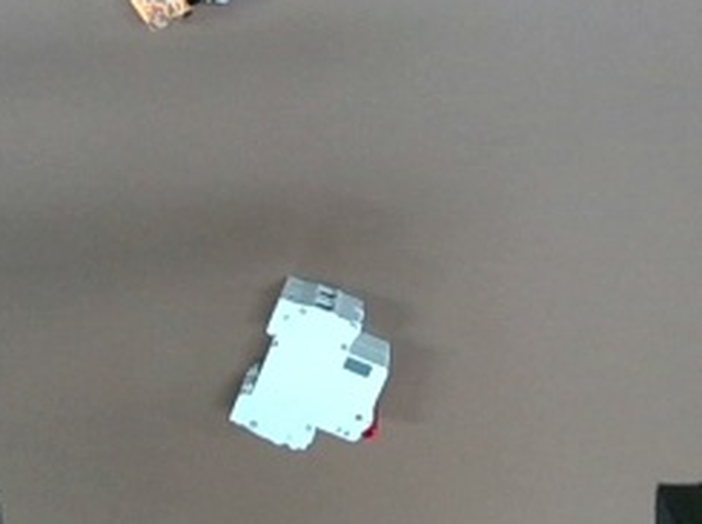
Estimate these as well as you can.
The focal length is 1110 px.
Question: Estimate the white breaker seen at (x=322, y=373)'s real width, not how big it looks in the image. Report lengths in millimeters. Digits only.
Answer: 59

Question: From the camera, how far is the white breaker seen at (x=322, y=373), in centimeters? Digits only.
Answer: 56.6

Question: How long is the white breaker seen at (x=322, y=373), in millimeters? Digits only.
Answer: 84

